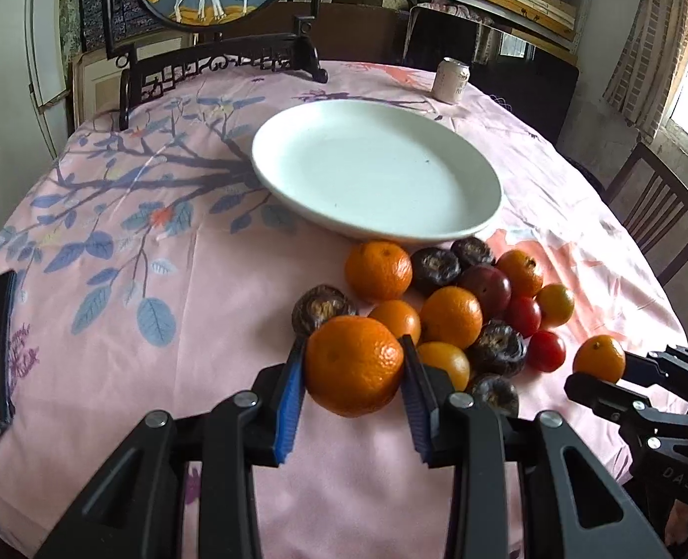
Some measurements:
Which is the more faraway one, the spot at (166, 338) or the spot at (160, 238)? spot at (160, 238)
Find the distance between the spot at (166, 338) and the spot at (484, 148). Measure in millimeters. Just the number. 450
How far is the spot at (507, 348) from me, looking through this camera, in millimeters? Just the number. 177
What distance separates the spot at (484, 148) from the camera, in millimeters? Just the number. 386
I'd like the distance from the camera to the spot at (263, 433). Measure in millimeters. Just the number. 67
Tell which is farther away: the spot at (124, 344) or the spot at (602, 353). spot at (124, 344)
